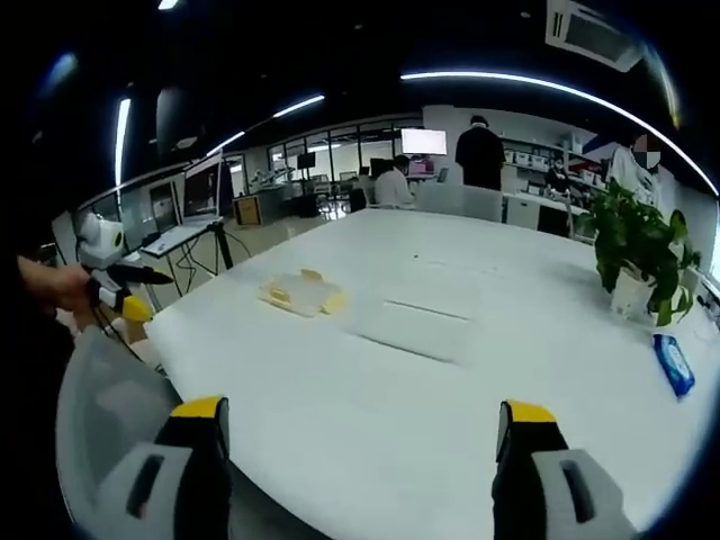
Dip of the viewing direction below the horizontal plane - 25 degrees
